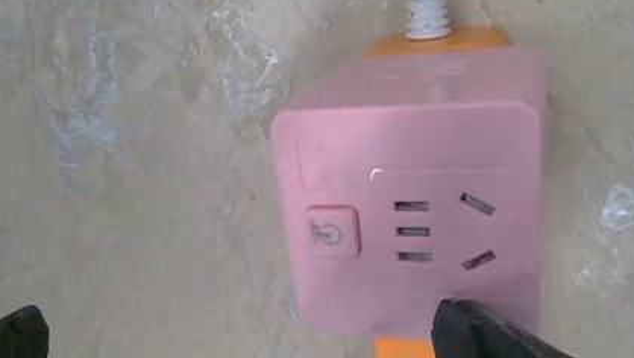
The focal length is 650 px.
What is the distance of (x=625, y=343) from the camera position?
0.24m

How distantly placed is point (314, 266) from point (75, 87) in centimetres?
16.4

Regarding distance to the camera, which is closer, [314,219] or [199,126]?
[314,219]

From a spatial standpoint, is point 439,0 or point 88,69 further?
point 88,69

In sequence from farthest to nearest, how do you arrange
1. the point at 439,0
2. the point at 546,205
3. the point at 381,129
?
the point at 546,205 > the point at 439,0 > the point at 381,129

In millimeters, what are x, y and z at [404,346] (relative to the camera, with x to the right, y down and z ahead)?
(30, 59, 229)

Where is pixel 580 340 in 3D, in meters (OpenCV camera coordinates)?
(0.098, 0.060, 0.244)

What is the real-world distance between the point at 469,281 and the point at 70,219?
21.2cm

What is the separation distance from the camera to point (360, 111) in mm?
142

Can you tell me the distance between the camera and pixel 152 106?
10.38 inches

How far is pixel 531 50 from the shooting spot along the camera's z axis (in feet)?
0.57

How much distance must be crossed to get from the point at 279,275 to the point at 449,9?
126 millimetres

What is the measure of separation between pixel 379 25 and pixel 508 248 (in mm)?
109

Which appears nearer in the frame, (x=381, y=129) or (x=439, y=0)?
(x=381, y=129)

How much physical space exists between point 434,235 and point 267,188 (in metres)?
0.12

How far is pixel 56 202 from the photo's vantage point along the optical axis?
0.975ft

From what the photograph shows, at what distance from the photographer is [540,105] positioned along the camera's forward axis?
137 millimetres

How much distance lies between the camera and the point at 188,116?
0.851ft

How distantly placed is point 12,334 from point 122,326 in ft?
0.66

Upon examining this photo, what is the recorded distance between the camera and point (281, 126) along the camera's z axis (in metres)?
0.15

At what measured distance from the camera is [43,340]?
137 millimetres

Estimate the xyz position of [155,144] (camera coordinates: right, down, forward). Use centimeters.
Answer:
(-6.8, -1.4, 27.0)

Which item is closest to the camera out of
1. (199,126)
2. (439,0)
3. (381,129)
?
(381,129)
